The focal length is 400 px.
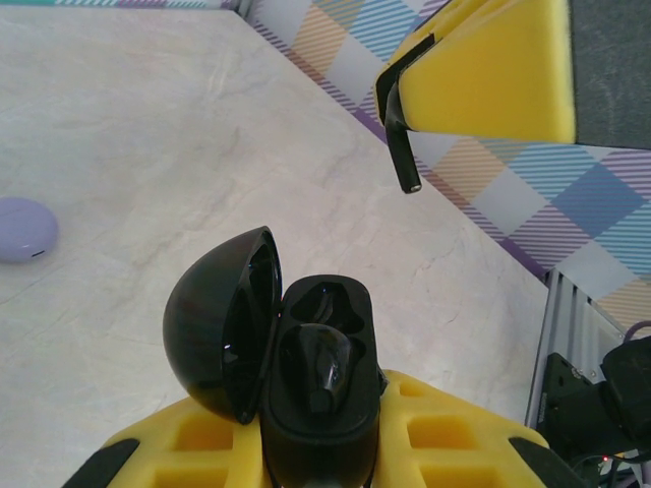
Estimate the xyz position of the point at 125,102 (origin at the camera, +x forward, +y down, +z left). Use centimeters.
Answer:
(42.4, -15.3, 20.8)

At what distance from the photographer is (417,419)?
0.067 m

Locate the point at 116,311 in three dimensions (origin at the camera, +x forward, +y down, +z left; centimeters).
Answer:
(28.4, 4.7, 14.6)

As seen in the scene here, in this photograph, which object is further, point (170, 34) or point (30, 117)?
point (170, 34)

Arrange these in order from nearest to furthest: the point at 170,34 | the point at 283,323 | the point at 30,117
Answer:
the point at 283,323
the point at 30,117
the point at 170,34

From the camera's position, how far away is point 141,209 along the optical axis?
349 mm

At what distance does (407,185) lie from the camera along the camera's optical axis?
0.118 meters

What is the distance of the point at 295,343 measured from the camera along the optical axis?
0.072 m

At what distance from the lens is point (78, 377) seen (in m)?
0.248

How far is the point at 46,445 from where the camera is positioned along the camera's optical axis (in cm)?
22.1

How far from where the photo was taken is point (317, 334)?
0.070 m

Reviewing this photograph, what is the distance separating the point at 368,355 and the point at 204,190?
0.354 meters

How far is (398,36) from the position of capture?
2.135 ft

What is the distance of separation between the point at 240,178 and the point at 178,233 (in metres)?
0.111

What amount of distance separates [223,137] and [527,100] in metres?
0.421

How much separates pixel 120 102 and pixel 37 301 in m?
0.248

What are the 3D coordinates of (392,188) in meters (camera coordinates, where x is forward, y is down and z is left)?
(0.578, -0.082, -0.105)

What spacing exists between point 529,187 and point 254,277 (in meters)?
0.669

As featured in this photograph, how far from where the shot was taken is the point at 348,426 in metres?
0.061

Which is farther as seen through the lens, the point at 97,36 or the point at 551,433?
the point at 97,36

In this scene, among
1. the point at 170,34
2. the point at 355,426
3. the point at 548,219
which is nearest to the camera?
the point at 355,426

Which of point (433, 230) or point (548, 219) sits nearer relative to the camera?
point (433, 230)
